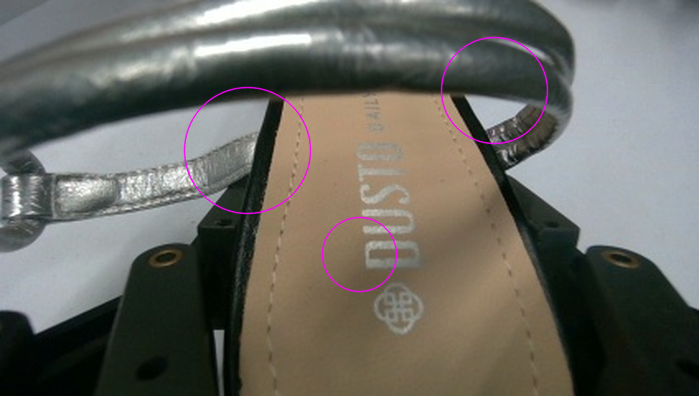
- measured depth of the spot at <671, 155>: 143mm
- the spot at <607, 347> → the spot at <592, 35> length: 175mm
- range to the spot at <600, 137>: 143mm
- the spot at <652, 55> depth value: 170mm
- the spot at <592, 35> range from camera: 173mm
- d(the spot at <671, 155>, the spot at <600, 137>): 29mm
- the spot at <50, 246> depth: 103mm
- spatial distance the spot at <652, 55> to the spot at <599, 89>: 44mm
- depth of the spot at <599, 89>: 156mm
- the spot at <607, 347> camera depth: 54mm
